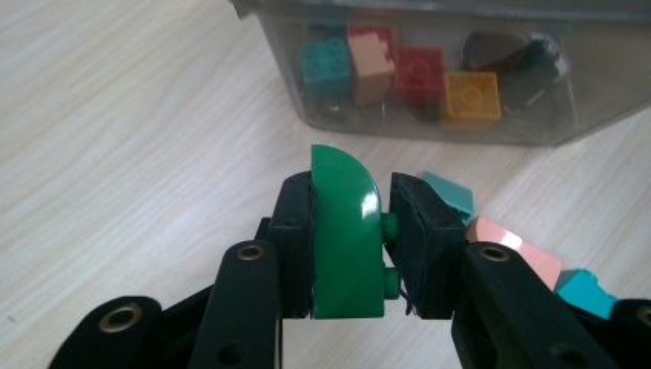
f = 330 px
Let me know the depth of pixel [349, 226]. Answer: approximately 94 millimetres
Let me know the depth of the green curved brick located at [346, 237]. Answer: approximately 92 millimetres
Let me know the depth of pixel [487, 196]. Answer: approximately 216 millimetres
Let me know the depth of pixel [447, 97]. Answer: approximately 169 millimetres
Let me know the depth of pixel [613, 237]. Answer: approximately 206 millimetres
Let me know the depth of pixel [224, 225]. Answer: approximately 215 millimetres
